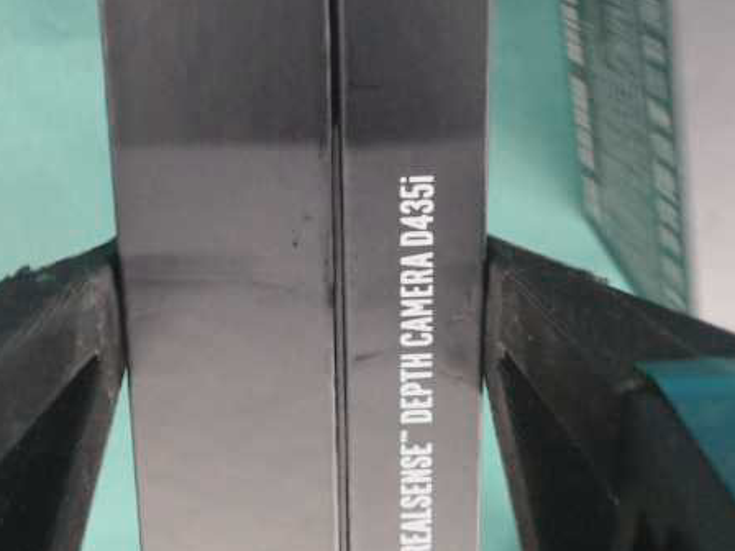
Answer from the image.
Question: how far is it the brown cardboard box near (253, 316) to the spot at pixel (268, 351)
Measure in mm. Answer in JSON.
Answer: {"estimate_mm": null}

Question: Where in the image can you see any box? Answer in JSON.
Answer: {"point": [297, 246]}

